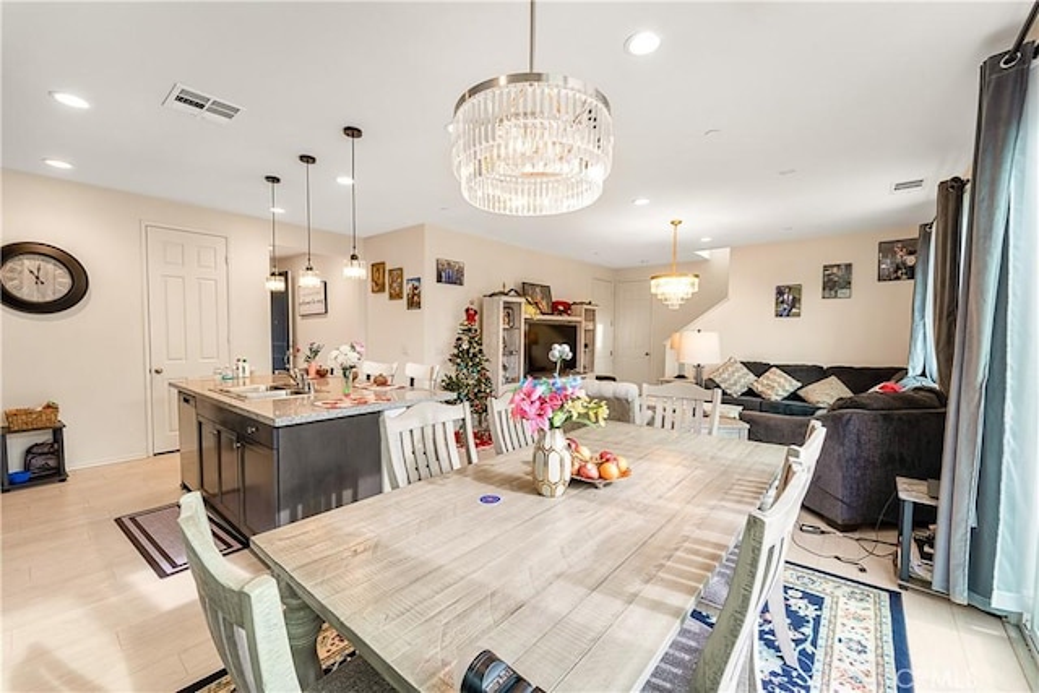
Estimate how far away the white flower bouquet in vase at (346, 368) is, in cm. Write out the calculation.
Edge pixels: (359, 345), (343, 393)
Real span: about 36.7 cm
Span in the image = sqrt((359 - 343)^2 + (393 - 345)^2) = 51 px
Focal length: about 440 px
Distance = focal length * real span / span in the image = 440 * 36.7 / 51 = 316.6 cm
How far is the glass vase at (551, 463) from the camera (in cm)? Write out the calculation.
Edge pixels: (551, 428), (551, 498)
Real span: about 25.3 cm
Span in the image = 498 - 428 = 70 px
Distance = focal length * real span / span in the image = 440 * 25.3 / 70 = 159.0 cm
